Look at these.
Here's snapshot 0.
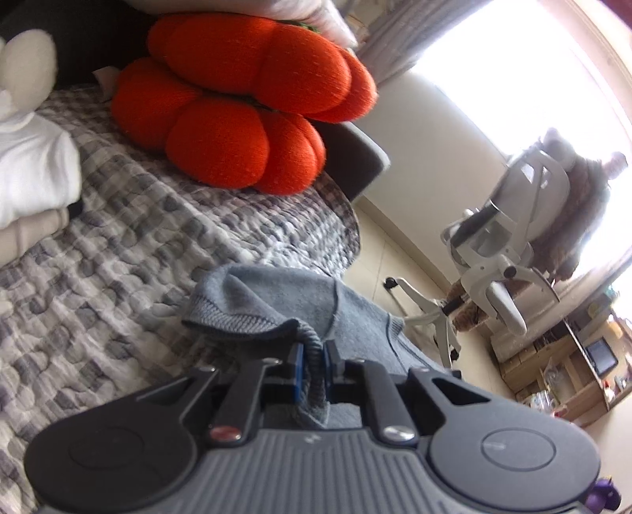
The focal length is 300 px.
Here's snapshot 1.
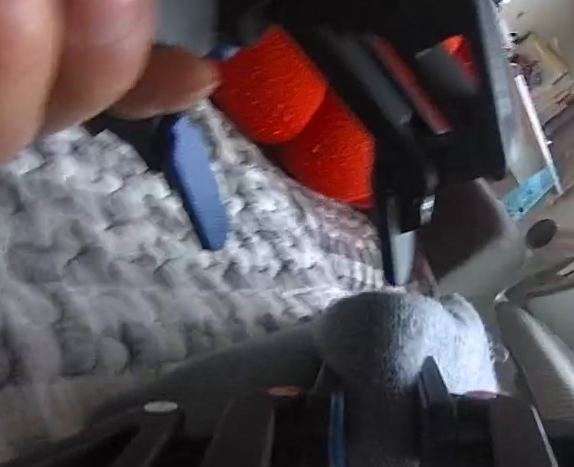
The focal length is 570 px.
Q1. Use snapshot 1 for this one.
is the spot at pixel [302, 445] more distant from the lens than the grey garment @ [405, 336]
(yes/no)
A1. no

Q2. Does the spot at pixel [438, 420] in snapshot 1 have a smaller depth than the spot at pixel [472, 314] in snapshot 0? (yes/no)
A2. yes

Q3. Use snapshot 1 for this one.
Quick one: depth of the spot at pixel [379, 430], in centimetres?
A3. 11 cm

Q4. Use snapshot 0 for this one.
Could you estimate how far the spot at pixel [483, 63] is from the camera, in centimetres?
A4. 140 cm

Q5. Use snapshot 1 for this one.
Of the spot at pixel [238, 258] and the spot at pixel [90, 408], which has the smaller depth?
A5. the spot at pixel [90, 408]

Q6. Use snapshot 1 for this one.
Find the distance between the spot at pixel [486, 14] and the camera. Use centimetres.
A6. 13 cm

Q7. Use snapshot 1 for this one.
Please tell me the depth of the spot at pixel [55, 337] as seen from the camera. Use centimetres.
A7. 16 cm

